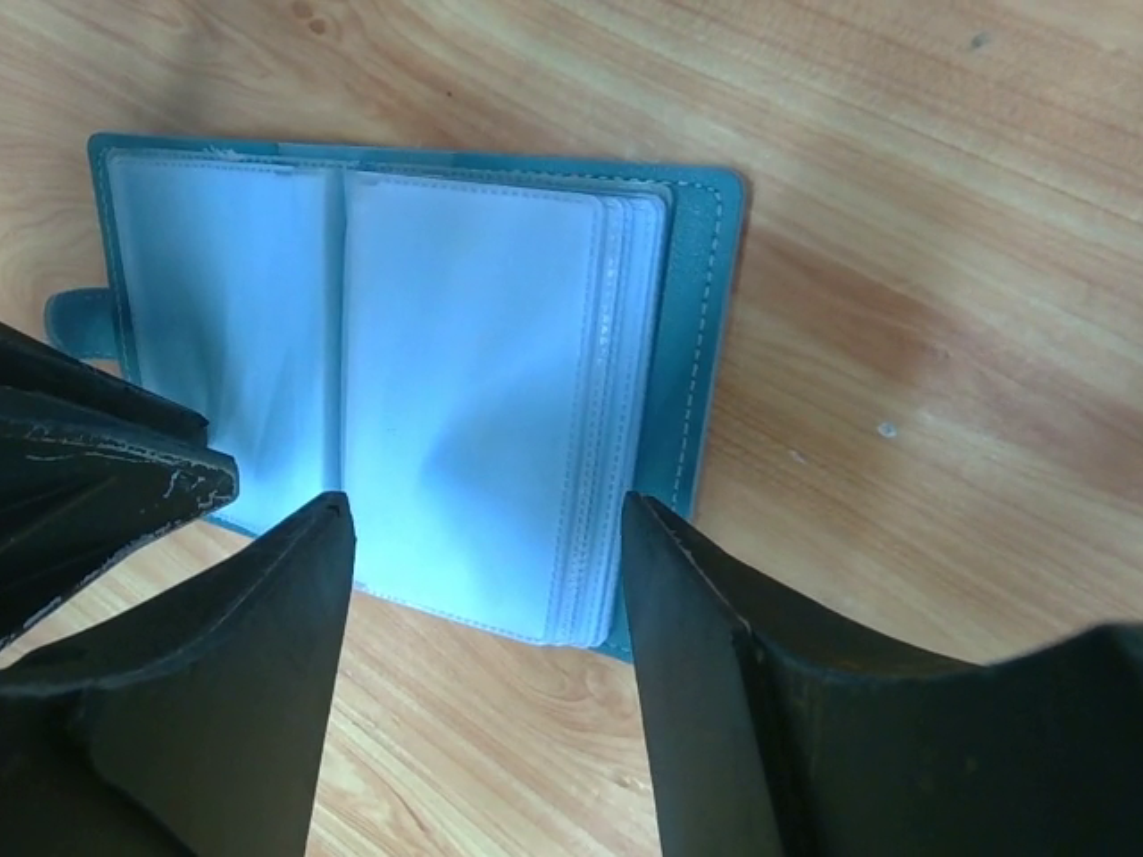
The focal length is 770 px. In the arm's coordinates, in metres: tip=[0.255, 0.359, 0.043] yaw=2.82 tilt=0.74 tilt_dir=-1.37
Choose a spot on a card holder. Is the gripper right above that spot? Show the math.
Card holder: pixel (358, 304)
Spot straight below the gripper: (497, 486)
Offset right in the picture: about -0.032 m
Offset up in the picture: about 0.038 m
Picture right, in the arm's axes = (cos(yaw), sin(yaw)) = (cos(2.82), sin(2.82)) = (-0.949, 0.316)
Picture up, in the arm's axes = (-sin(yaw), cos(yaw)) = (-0.316, -0.949)
Move = offset right * picture right + offset up * picture up = -0.032 * (-0.949, 0.316) + 0.038 * (-0.316, -0.949) = (0.018, -0.046) m
New position = tip + move = (0.255, 0.359) + (0.018, -0.046) = (0.273, 0.313) m
Length of the move = sqrt(0.018^2 + (-0.046)^2) = 0.049 m
Lined up (within 0.02 m)? 0.049 >= 0.02, so no
